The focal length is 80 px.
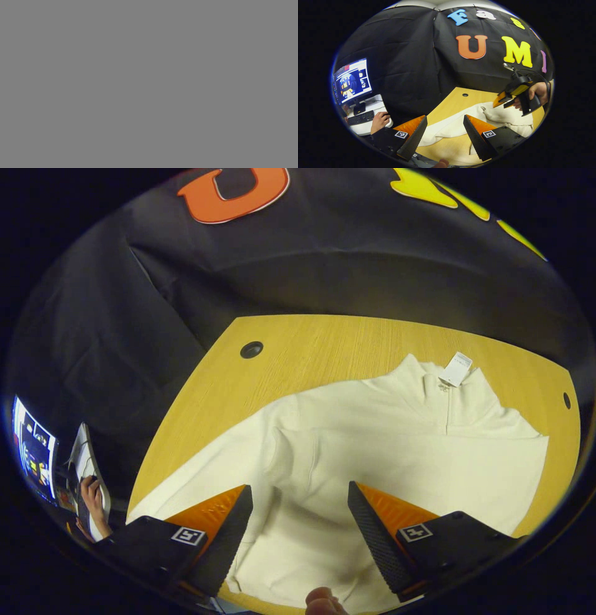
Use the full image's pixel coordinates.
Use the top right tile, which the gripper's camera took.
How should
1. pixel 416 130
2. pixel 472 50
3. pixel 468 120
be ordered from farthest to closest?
pixel 472 50 > pixel 468 120 > pixel 416 130

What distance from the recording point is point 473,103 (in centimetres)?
47.7

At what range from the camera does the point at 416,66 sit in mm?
689

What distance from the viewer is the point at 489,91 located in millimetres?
642

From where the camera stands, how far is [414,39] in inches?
22.54

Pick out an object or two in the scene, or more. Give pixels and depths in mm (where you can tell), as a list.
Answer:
- monitor (352, 80)
- sleeve (447, 127): 286 mm
- garment (502, 116)
- table (451, 98): 570 mm

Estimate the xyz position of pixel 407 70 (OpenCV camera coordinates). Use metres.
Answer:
(-0.392, -0.173, 0.652)

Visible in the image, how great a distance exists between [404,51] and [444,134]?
31.54 inches

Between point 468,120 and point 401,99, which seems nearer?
point 468,120

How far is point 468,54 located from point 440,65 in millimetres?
337

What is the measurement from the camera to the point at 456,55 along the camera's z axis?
68.6 centimetres

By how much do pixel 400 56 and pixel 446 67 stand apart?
1.673ft

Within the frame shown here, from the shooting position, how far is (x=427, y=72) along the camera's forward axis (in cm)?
77.5

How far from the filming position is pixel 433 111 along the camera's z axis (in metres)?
0.41

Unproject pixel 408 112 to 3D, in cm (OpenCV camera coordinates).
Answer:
(-47.8, 36.5, 77.8)

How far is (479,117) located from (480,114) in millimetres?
28

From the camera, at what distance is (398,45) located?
509 mm

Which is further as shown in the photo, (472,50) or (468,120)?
(472,50)
